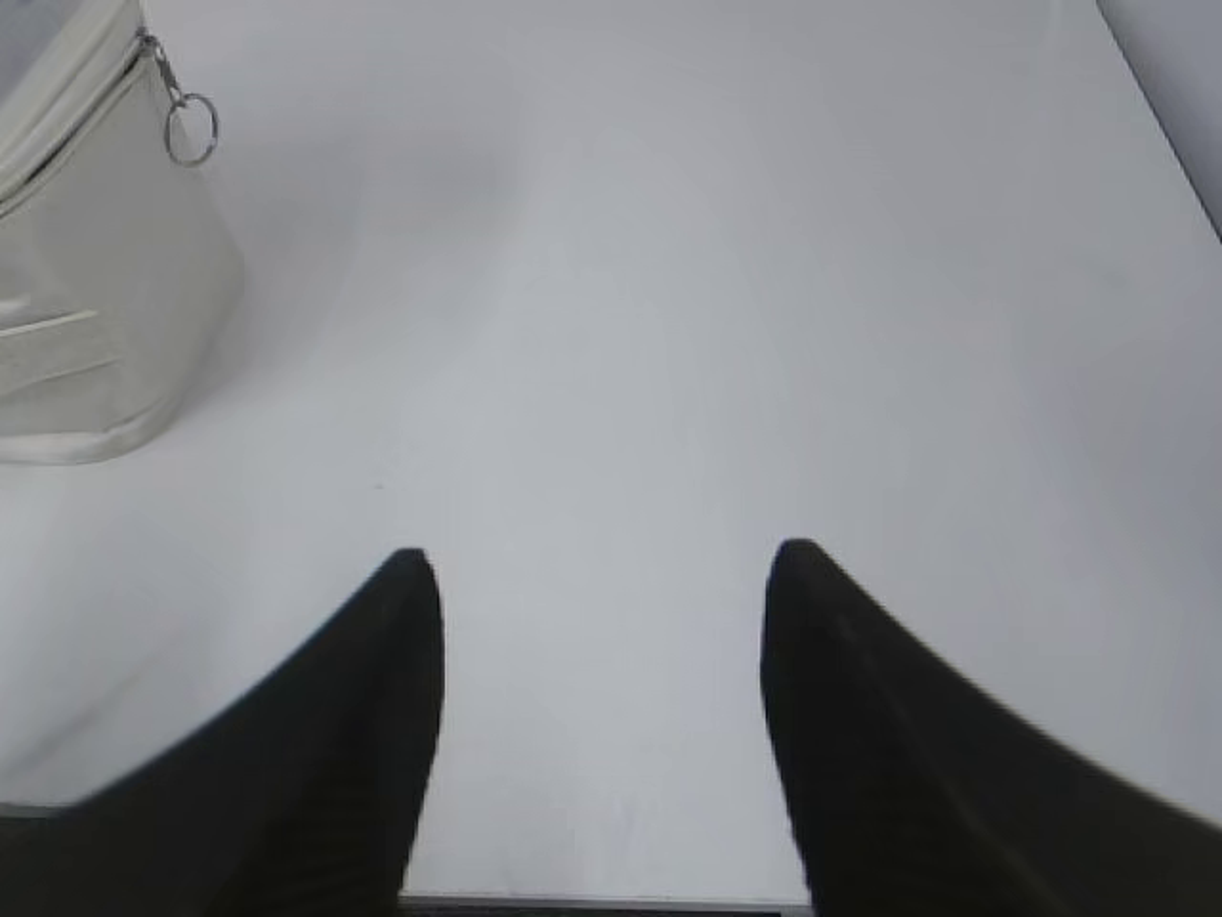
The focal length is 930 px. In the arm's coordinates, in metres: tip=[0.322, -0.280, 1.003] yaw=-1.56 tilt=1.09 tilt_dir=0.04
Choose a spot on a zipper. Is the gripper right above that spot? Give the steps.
Zipper: pixel (130, 63)
Spot straight below the gripper: below the picture
Error right in the picture ≈ -0.171 m
Error up in the picture ≈ 0.262 m
Picture right, in the arm's axes = (cos(yaw), sin(yaw)) = (cos(-1.56), sin(-1.56)) = (0.011, -1.000)
Picture up, in the arm's axes = (-sin(yaw), cos(yaw)) = (1.000, 0.011)
Move = error right · picture right + error up · picture up = -0.171 · (0.011, -1.000) + 0.262 · (1.000, 0.011) = (0.260, 0.174) m
Goal = tip + move = (0.322, -0.280) + (0.260, 0.174) = (0.582, -0.106) m
Length of the move = √(0.260² + 0.174²) = 0.313 m
Lined up (within 0.02 m)? 0.313 ≥ 0.02, so no
